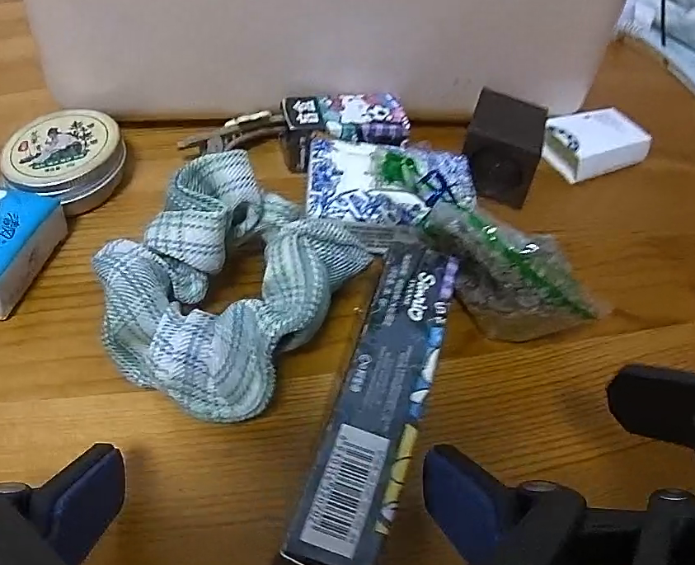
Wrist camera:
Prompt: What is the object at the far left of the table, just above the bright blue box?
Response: It is a round metal tin with a picture on its lid.

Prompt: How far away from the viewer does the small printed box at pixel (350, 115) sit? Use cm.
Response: 25 centimetres

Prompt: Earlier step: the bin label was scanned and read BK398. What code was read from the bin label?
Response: BK398

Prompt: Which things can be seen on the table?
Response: There is a round tin, a plaid scrunchie, a hair clip, a dark cube, a clear plastic bag with a green strip, and several small boxes, including a long dark one with a barcode.

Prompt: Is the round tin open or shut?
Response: Shut

